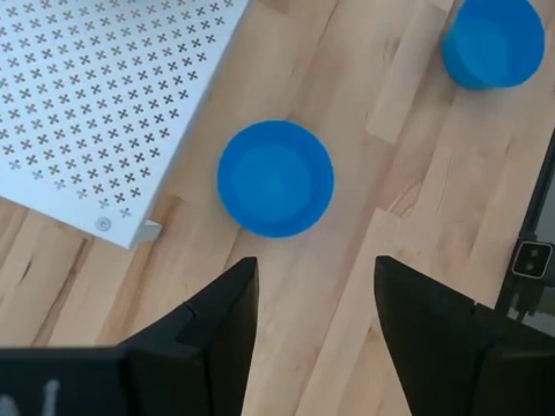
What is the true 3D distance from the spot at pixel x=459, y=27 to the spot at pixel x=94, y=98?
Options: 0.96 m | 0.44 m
0.44 m
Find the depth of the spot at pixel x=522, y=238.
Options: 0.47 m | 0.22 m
0.47 m
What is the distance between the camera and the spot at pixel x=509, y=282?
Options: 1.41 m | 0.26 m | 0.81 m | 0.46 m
0.46 m
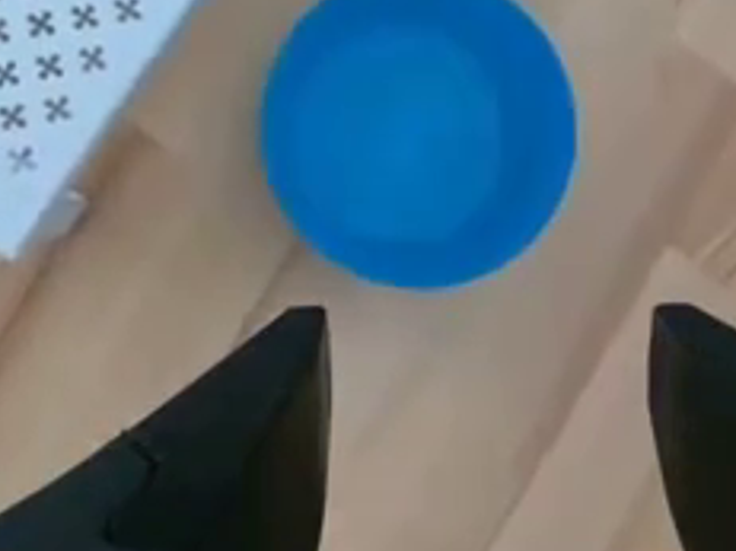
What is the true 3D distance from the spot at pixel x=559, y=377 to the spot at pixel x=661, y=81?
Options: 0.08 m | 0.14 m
0.14 m
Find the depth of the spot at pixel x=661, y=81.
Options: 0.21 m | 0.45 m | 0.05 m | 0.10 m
0.45 m
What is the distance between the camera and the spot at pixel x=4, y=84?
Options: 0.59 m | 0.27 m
0.27 m
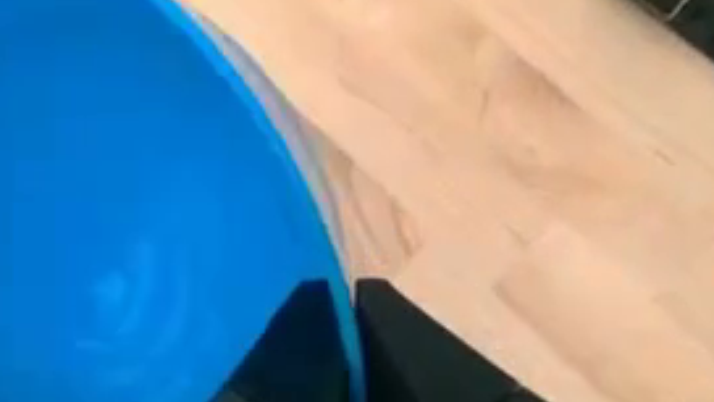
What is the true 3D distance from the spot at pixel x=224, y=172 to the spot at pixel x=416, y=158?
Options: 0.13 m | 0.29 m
0.29 m
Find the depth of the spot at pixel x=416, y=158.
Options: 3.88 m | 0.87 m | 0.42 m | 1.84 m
0.42 m
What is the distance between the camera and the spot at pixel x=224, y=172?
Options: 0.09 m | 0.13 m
0.13 m
